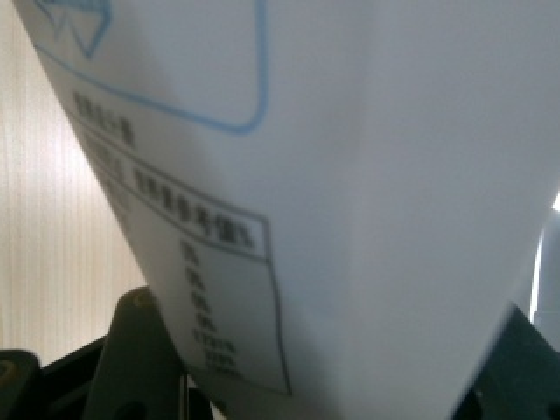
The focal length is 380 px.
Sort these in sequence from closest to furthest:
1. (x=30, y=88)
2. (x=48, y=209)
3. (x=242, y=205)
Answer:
(x=242, y=205), (x=30, y=88), (x=48, y=209)

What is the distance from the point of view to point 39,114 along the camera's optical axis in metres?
0.198

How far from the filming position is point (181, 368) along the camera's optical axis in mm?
65

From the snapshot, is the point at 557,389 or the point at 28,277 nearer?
the point at 557,389

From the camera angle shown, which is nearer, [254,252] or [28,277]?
[254,252]

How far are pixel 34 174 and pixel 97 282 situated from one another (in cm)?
11.1

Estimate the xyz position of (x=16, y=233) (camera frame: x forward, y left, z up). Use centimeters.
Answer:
(18.4, 13.4, -1.2)

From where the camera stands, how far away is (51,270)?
21.8 centimetres

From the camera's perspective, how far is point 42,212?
0.206 meters

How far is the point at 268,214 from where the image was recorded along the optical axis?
4.7 centimetres

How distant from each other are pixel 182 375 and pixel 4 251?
0.536 ft

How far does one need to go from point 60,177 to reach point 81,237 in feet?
0.159

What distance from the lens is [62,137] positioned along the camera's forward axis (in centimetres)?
22.0

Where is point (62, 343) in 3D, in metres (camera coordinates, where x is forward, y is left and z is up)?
(0.233, 0.139, -0.086)

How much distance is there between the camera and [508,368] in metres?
0.065

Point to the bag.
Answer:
[342,175]

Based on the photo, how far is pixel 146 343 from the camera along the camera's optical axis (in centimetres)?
6.8
